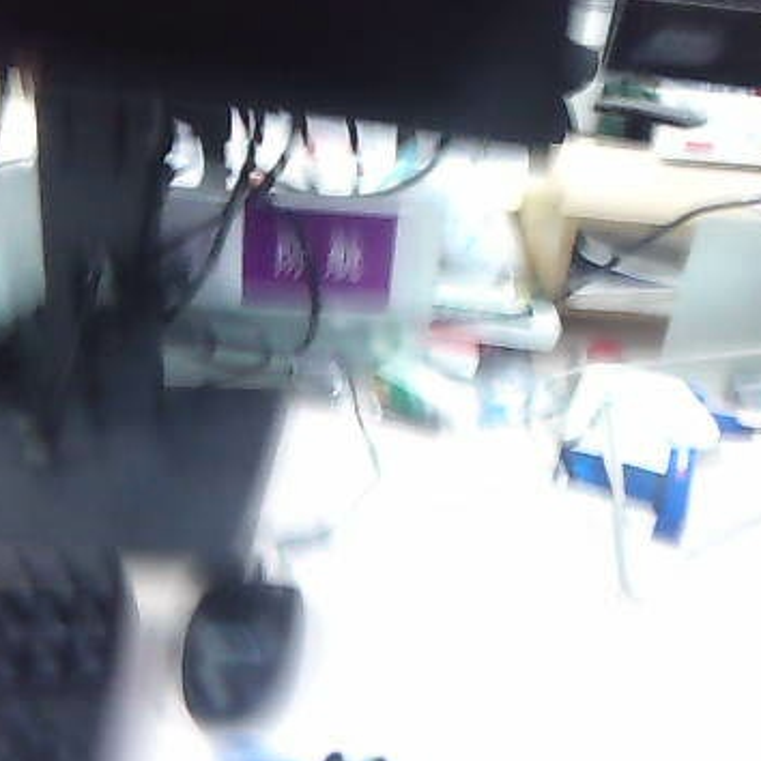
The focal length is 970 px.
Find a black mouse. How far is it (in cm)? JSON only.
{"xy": [243, 633], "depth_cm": 49.7}
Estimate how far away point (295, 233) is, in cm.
69.8
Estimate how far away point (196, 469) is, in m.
0.64
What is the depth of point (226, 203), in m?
0.65
